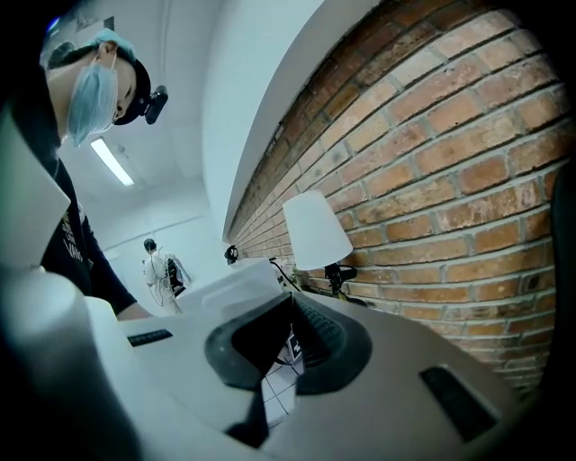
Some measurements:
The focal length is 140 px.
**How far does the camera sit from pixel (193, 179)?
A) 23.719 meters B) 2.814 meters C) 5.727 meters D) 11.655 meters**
B) 2.814 meters

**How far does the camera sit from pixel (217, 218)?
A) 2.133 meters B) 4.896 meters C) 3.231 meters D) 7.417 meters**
A) 2.133 meters

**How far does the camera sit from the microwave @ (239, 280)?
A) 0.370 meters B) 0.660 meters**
A) 0.370 meters

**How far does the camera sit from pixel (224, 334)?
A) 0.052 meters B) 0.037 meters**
A) 0.052 meters

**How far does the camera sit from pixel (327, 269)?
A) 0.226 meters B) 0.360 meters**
B) 0.360 meters

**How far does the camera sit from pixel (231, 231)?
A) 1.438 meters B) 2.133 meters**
B) 2.133 meters

